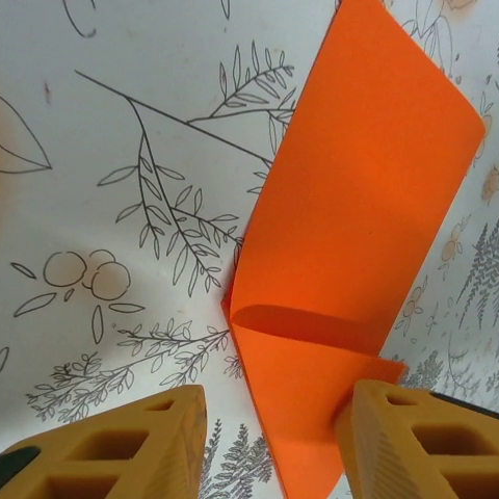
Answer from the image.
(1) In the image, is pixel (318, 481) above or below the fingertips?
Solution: In the image, pixel (318, 481) is below the fingertips.
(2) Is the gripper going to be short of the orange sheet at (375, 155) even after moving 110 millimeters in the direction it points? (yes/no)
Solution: no
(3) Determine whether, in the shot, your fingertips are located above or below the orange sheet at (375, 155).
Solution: In the shot, the fingertips are below the orange sheet at (375, 155).
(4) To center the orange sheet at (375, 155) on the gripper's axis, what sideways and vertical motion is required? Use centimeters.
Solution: Go 3.3 centimeters to the right and 4.1 centimeters up.
